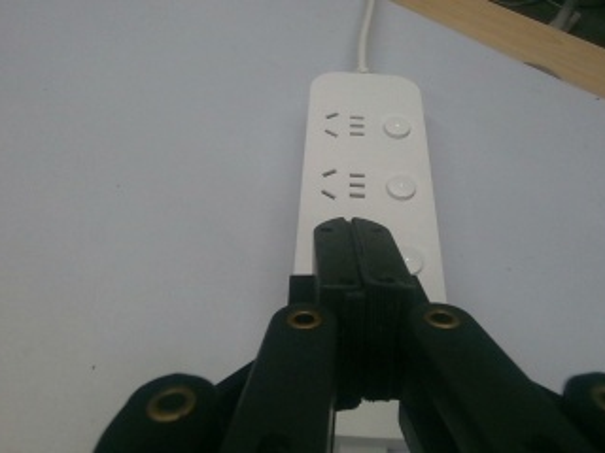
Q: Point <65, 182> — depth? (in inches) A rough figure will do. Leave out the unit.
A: 10
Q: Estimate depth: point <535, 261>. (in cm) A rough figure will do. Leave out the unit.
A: 22
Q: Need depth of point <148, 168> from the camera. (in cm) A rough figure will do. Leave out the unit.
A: 25
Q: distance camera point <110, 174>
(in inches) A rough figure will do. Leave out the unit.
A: 10
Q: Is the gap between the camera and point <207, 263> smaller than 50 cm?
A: yes
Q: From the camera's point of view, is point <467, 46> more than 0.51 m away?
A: no
